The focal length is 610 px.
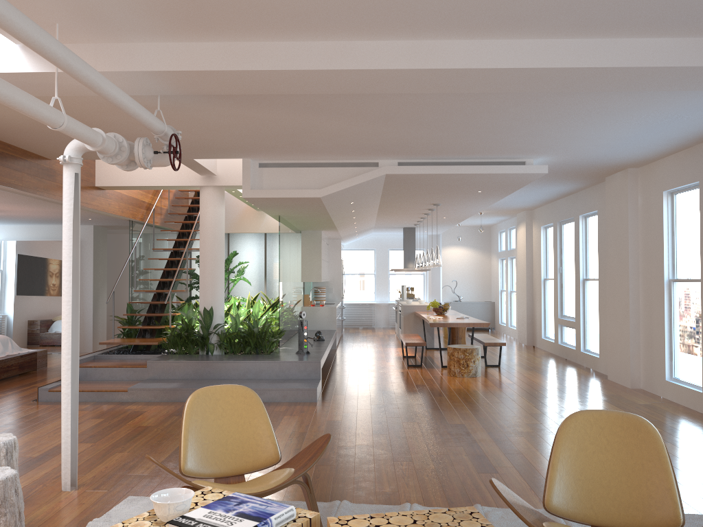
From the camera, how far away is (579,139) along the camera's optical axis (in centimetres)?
593

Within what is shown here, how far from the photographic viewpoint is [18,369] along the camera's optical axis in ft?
27.8

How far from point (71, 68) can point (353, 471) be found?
3085 mm

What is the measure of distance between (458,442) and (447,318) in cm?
479

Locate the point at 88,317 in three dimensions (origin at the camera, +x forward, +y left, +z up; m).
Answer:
(11.22, 4.85, -0.99)

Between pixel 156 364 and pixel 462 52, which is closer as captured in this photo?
pixel 462 52

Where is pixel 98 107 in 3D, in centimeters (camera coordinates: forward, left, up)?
(477, 198, 122)

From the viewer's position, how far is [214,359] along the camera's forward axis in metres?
7.39

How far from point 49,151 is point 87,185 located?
1.34 meters

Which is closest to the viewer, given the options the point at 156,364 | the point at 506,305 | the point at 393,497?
the point at 393,497

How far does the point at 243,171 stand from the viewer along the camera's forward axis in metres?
6.84

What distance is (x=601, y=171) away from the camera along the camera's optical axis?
25.3 feet

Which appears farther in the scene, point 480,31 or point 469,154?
point 469,154

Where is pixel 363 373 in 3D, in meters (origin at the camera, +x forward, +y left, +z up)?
(8.66, -0.17, -1.57)

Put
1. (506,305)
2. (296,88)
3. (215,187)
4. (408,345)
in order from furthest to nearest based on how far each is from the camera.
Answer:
(506,305)
(408,345)
(215,187)
(296,88)

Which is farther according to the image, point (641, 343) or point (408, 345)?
point (408, 345)

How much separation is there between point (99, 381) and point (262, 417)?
4.59m

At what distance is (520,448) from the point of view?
4858 millimetres

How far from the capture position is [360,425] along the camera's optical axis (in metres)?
5.61

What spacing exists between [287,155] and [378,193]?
6.28 feet

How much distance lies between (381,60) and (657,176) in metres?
4.73

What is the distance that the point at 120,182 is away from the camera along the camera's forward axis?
7.99m

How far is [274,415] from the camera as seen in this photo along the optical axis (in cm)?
604
